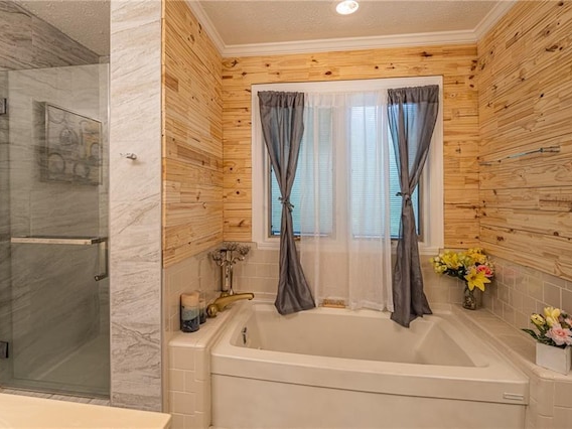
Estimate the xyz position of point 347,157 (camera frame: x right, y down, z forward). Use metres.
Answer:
(0.43, -0.40, 2.21)

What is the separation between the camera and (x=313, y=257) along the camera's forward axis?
227 cm

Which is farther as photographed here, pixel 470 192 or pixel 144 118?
pixel 470 192

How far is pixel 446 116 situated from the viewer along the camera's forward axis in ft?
7.20

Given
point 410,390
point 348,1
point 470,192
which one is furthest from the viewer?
point 470,192

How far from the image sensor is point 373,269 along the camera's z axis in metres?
2.20

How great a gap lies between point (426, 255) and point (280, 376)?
134 centimetres

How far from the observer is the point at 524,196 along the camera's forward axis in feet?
5.61

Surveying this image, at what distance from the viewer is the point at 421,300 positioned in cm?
213

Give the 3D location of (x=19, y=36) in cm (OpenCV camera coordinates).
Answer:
(-153, -102, 172)

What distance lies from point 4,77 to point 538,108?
2.80 m

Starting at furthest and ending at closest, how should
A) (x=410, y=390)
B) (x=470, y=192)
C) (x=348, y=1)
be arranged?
1. (x=470, y=192)
2. (x=348, y=1)
3. (x=410, y=390)

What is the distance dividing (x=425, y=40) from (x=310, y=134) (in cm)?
99

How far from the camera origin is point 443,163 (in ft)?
7.25

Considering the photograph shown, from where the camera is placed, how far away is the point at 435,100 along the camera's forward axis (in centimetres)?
215

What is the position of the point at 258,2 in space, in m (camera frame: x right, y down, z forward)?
(-0.17, -1.24, 1.81)

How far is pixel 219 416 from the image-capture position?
1.59m

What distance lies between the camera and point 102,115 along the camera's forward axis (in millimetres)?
1593

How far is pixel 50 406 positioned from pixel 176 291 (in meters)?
0.89

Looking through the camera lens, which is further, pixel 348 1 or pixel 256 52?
pixel 256 52

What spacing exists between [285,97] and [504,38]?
1.34m

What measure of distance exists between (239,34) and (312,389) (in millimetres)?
2230
